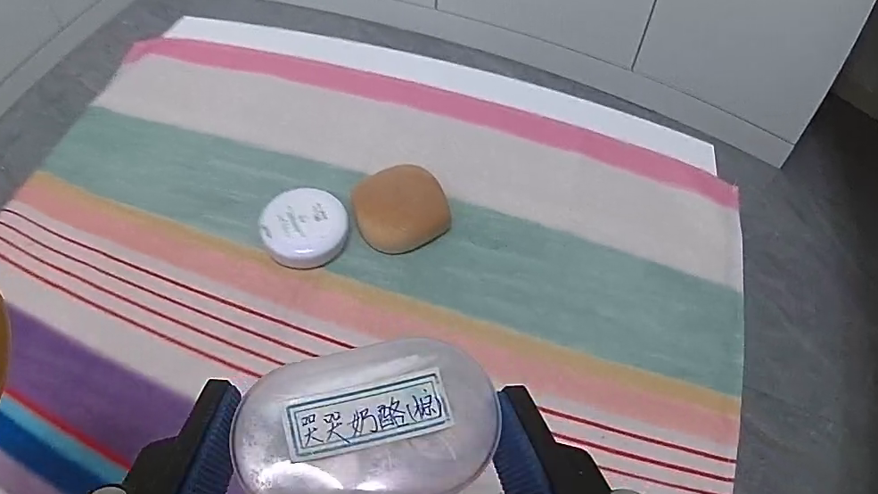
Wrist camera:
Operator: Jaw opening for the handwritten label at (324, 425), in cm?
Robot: 1.2 cm
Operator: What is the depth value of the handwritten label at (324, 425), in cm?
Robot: 10.9 cm
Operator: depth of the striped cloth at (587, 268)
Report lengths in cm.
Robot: 34.7 cm
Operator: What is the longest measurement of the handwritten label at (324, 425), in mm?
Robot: 34 mm
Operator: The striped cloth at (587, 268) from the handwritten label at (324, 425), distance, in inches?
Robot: 11.3 in
